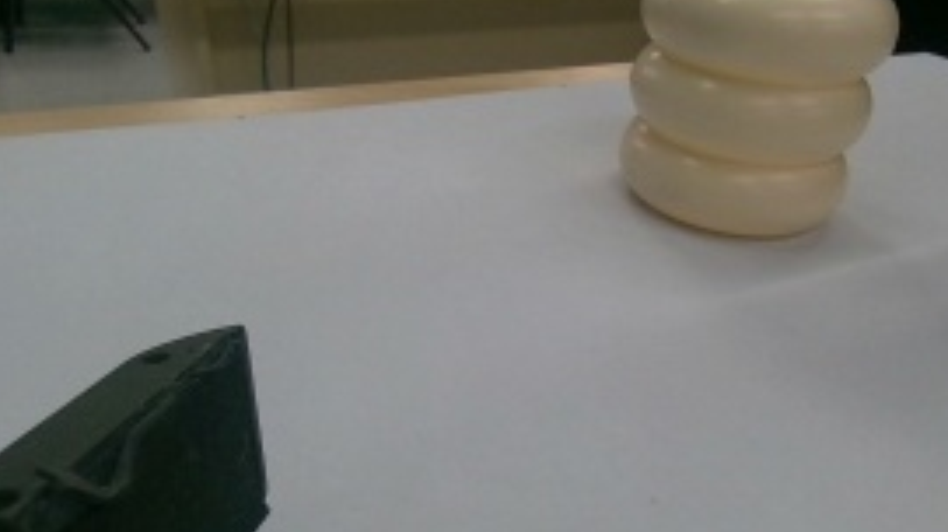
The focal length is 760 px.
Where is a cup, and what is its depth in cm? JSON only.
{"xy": [757, 92], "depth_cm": 29.4}
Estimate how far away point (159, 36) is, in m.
2.84
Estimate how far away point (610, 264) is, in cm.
30.2
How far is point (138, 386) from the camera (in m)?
0.07
